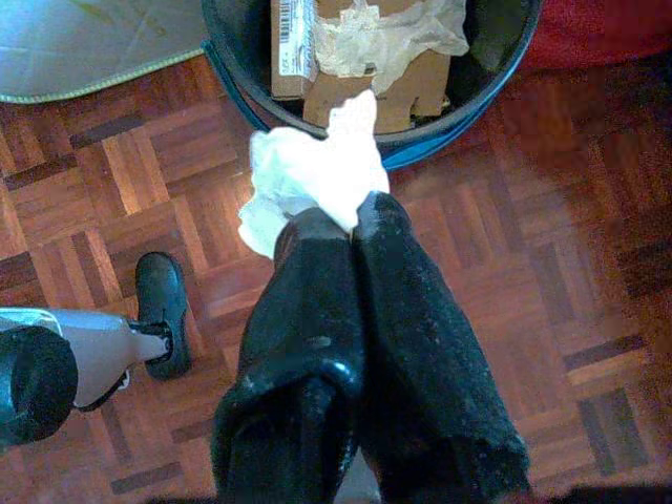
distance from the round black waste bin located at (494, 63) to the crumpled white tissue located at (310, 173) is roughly 38.3 centimetres
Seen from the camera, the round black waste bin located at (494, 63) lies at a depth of 39.3 centimetres.
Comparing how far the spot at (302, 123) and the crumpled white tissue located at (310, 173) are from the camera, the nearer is the crumpled white tissue located at (310, 173).
